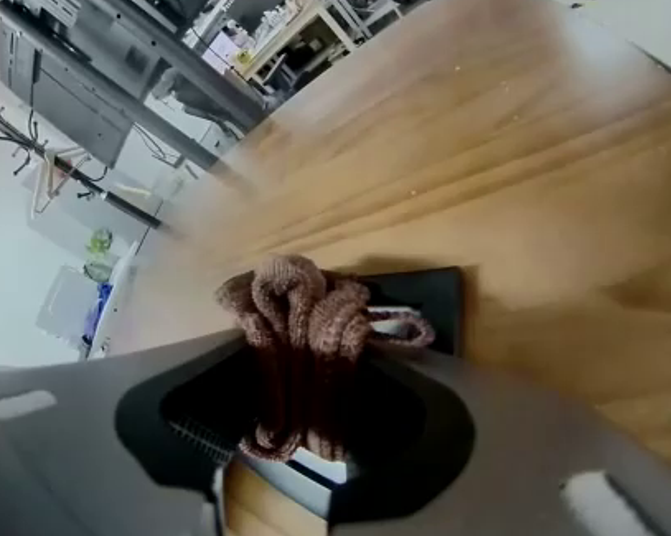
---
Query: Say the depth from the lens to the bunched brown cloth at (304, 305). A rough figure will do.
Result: Around 10 cm
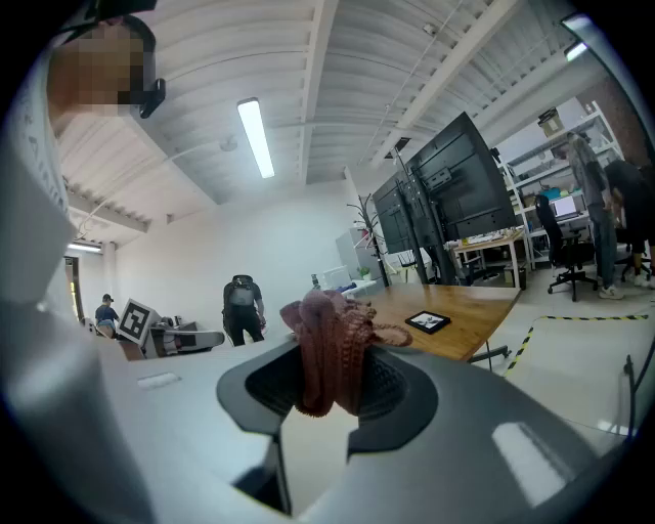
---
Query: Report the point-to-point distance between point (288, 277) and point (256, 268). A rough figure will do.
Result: Around 56 cm
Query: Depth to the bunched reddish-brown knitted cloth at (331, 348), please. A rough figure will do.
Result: Around 9 cm
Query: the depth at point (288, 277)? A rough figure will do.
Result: Around 254 cm
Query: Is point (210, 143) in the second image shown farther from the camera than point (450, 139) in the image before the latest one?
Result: Yes
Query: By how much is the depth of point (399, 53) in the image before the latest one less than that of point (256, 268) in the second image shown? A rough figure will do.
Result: 224 cm
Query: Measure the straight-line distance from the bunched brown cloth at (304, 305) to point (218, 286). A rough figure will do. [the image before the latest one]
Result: Around 19 cm
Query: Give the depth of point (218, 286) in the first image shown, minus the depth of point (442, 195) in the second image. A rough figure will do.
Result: -58 cm
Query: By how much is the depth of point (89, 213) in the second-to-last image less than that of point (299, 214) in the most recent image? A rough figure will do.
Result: 169 cm
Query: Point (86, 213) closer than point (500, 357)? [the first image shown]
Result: No
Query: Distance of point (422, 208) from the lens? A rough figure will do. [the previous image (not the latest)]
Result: Around 14 cm
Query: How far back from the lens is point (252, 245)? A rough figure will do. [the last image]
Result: Around 249 cm
